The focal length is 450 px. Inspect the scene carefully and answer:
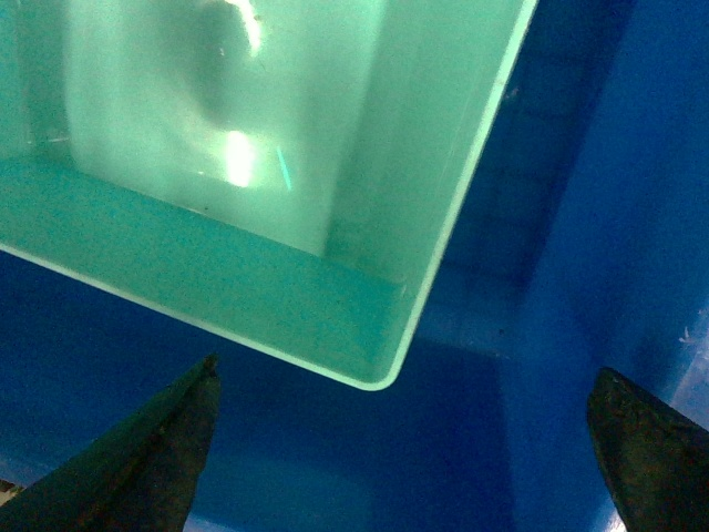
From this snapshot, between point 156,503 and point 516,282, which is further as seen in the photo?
point 516,282

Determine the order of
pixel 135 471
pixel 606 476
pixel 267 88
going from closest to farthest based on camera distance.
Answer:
pixel 135 471 < pixel 606 476 < pixel 267 88

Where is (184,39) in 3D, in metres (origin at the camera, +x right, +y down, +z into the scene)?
(-0.109, -0.146, 0.273)

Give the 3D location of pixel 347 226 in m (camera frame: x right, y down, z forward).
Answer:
(-0.009, -0.030, 0.277)

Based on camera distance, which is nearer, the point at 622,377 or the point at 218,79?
the point at 622,377

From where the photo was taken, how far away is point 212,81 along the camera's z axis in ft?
0.897

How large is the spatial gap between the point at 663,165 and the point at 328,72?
187mm

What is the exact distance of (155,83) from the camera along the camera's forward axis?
0.285m

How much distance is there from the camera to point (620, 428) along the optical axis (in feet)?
0.287

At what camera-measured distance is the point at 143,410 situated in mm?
79

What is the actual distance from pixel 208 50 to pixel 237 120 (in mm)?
43

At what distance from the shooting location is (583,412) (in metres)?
0.127

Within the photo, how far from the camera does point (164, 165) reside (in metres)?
0.303

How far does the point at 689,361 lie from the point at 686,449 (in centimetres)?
3.0

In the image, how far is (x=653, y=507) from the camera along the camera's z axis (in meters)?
0.080

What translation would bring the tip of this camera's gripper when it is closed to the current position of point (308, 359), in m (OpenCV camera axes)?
(-0.030, 0.011, 0.079)

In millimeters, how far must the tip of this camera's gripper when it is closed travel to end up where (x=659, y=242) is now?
73

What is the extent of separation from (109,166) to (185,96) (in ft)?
0.270

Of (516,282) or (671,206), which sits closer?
(671,206)

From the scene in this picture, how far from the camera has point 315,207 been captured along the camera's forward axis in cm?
28.4

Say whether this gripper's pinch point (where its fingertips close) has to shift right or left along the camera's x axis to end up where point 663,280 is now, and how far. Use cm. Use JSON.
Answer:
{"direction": "right", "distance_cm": 6.4}

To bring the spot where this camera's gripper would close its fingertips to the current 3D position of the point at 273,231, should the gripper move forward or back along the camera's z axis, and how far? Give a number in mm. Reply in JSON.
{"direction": "forward", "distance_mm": 190}

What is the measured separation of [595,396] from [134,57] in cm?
32.0

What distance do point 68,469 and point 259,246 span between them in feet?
0.731

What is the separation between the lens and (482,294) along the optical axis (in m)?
0.283

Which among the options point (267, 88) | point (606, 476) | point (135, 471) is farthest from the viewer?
point (267, 88)

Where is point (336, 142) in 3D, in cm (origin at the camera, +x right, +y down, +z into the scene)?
(-1.5, -8.1, 26.8)
